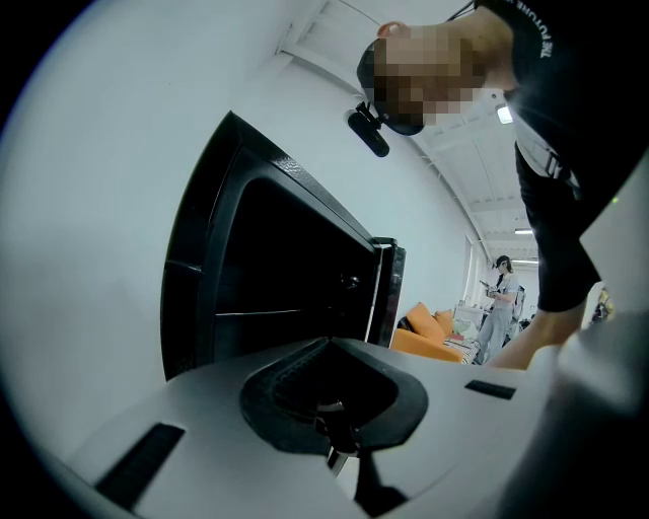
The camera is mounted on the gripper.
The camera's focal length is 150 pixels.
<question>Please report the distance between the lens and pixel (441, 237). Roughly is fine.</question>
<answer>Around 1.8 m.</answer>
<question>Which of these two is further from the camera: pixel (416, 243), pixel (445, 248)?</question>
<answer>I'd go with pixel (445, 248).</answer>
<question>Compared with pixel (398, 152), is pixel (452, 187) closer to the camera?</question>
<answer>no</answer>
<question>quick check: pixel (435, 265) or pixel (428, 328) closer to cam?</question>
<answer>pixel (428, 328)</answer>
<question>How far does pixel (441, 237) sit from pixel (435, 265)? Roughly is fine.</question>
<answer>0.4 m or so.</answer>
